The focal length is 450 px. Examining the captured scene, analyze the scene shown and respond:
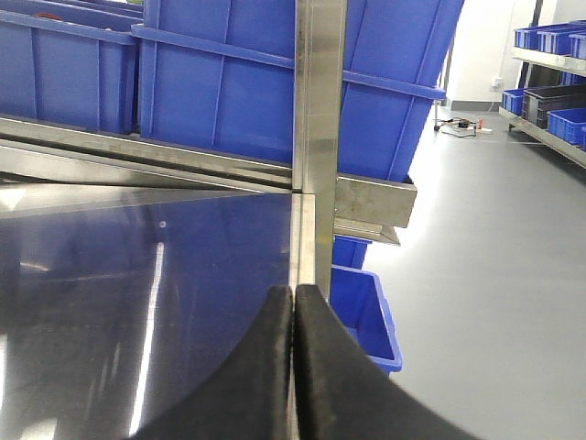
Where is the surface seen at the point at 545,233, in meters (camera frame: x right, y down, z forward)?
(1.304, 0.151, 2.374)

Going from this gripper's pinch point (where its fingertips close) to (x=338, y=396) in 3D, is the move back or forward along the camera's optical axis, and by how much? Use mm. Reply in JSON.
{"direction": "back", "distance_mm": 51}

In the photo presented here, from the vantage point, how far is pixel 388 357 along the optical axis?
1.005m

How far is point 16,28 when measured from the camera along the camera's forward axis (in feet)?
2.208

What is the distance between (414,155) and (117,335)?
0.539 meters

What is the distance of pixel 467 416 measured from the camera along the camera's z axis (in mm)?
1258

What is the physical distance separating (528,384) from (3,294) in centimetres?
144.7

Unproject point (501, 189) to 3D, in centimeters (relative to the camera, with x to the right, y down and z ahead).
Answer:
(134.1, -9.6, 295.1)

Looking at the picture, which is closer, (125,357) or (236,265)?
(125,357)

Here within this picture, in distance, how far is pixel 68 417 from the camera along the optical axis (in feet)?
0.912

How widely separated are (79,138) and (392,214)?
49.9 cm

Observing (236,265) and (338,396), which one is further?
(236,265)

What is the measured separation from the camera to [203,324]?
0.370 metres

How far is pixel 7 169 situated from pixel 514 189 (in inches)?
115.29

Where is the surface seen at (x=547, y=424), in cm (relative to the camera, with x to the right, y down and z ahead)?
(68.4, 59.6, 123.3)

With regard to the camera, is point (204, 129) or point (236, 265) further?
point (204, 129)

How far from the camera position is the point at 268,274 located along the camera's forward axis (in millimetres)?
447

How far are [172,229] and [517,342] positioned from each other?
4.739 ft

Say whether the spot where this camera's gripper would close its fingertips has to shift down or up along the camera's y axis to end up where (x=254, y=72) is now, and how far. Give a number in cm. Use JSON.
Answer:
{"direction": "up", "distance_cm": 22.9}

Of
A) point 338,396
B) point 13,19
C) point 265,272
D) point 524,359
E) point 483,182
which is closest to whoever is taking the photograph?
point 338,396

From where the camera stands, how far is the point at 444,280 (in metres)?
1.931

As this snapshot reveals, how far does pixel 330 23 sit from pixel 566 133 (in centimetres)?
333.6

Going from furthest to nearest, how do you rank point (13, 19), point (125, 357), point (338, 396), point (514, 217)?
point (514, 217) → point (13, 19) → point (125, 357) → point (338, 396)

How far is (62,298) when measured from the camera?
0.394m

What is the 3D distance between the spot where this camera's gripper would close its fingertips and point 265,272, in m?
0.332

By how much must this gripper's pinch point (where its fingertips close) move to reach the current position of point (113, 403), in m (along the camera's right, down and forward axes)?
(-0.114, 0.097, 0.171)

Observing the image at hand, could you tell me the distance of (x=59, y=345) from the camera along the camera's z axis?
0.339m
